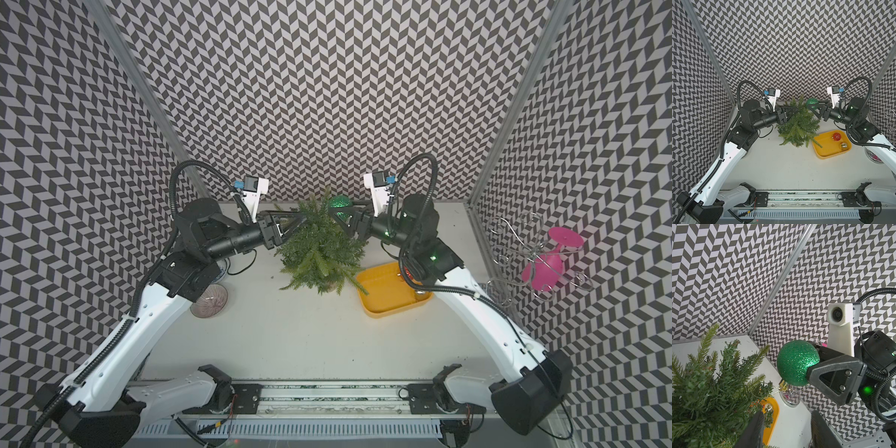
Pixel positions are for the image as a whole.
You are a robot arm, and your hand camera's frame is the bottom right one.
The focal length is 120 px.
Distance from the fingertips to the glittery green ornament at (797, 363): 6.1 cm.
